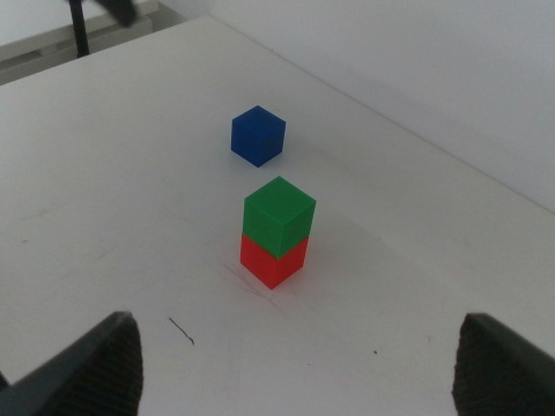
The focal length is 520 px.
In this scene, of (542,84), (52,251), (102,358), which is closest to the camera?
(102,358)

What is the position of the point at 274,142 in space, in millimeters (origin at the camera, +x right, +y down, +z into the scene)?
(-4, -85, 677)

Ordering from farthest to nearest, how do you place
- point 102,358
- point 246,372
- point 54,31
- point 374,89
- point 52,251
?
point 54,31, point 374,89, point 52,251, point 246,372, point 102,358

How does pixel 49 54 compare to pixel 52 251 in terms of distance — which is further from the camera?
pixel 49 54

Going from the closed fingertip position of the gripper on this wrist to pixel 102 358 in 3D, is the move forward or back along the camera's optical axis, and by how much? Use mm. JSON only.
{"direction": "back", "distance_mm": 27}

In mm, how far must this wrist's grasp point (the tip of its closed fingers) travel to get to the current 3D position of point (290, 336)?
421

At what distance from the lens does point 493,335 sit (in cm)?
10.4

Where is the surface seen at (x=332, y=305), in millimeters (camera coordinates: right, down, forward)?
(58, 104, 558)

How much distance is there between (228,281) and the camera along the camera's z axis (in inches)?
22.27

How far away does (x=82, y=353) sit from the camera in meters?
0.091

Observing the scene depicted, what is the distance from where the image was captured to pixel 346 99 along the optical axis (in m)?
0.816

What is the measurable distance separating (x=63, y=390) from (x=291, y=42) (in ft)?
2.709

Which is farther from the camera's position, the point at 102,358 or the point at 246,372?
the point at 246,372

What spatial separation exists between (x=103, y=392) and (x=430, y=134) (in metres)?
0.727

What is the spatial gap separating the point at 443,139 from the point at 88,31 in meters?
0.619

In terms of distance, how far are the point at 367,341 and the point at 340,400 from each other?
0.231ft

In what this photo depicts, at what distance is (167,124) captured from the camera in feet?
2.376

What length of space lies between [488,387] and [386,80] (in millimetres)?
704

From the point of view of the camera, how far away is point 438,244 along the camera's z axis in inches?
24.76

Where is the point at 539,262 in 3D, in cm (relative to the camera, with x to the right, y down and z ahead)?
(31.1, 6.5, 62.8)

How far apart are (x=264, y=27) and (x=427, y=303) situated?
1.765 feet

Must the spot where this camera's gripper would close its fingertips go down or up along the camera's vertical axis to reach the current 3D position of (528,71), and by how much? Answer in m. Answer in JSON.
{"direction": "up", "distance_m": 0.193}

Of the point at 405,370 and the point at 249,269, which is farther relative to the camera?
the point at 249,269

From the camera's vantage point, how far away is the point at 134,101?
0.756 meters

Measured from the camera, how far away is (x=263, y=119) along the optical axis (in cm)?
66.3

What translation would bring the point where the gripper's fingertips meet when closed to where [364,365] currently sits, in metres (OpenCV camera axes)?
(0.080, 0.123, 0.395)

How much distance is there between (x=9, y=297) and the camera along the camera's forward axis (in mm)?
528
